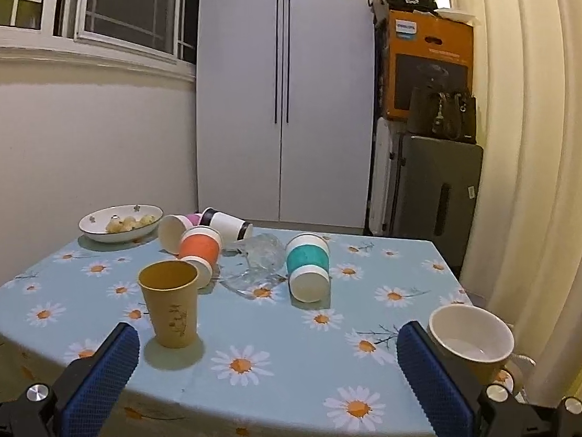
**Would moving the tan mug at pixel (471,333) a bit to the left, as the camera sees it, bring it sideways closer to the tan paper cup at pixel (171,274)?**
yes

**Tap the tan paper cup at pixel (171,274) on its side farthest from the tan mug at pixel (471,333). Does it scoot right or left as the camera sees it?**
right

